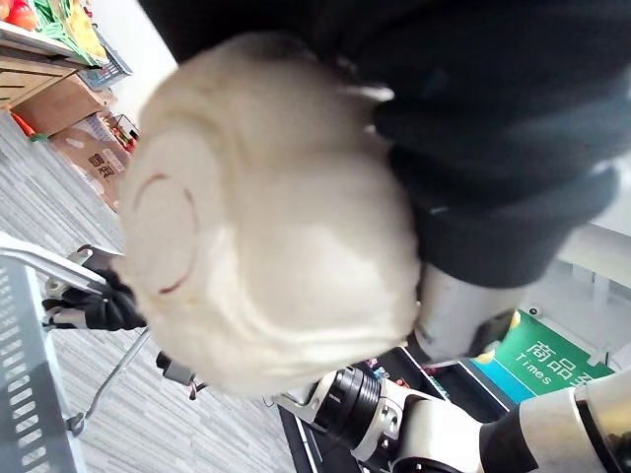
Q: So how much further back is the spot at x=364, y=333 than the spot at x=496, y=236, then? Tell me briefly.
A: By about 2cm.
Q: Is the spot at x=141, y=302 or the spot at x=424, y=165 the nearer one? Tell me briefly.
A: The spot at x=424, y=165.
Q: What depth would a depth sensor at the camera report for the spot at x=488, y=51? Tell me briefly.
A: Roughly 5cm from the viewpoint.
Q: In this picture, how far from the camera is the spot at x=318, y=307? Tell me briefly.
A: 8cm.
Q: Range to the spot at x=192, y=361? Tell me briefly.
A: 9cm or so.
